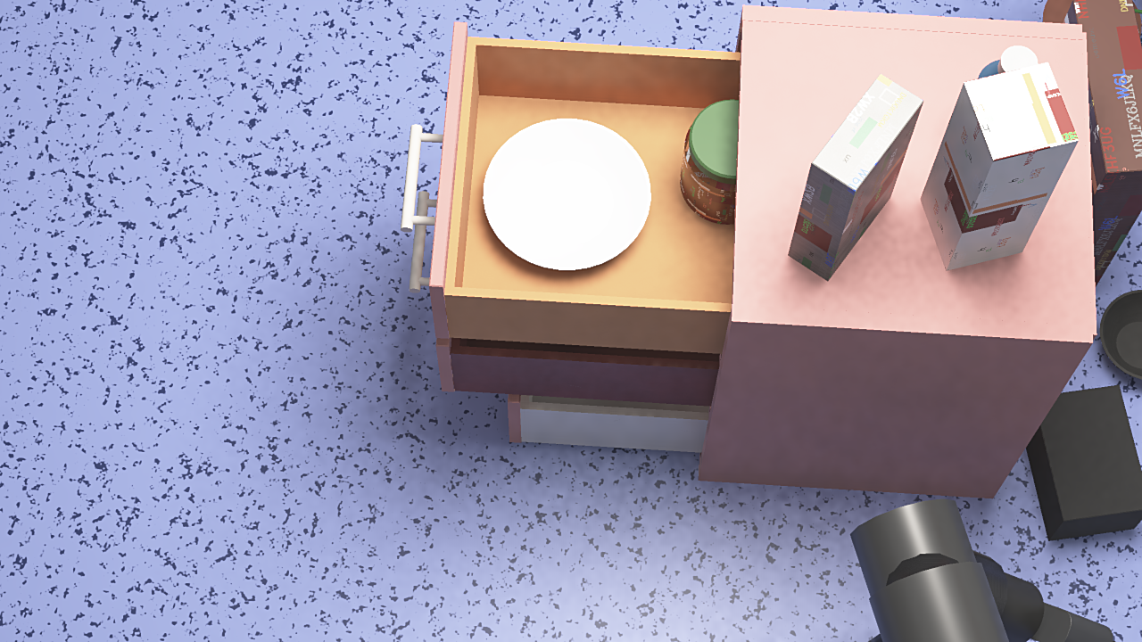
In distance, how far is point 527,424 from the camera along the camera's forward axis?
7.013 feet

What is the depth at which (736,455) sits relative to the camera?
210.7cm

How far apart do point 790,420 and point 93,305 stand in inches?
30.07

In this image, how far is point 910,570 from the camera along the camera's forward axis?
180.2 cm

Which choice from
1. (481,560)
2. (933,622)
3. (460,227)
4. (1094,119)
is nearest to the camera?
(933,622)

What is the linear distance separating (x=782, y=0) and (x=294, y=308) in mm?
653

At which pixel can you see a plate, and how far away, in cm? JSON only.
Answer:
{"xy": [566, 193], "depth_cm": 197.8}

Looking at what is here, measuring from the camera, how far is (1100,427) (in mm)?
2140

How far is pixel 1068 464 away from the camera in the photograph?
2.12 metres

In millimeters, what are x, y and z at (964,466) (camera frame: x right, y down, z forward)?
(388, 144, 2097)

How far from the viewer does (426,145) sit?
2.33 meters

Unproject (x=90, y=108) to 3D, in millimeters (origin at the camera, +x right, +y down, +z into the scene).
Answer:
(-529, -234, 2345)

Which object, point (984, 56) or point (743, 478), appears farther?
point (743, 478)

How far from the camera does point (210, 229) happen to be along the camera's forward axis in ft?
7.52

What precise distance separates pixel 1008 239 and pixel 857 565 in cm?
50.0

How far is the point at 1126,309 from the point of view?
2.25 metres

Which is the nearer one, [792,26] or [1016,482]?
[792,26]

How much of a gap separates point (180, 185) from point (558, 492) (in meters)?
0.54
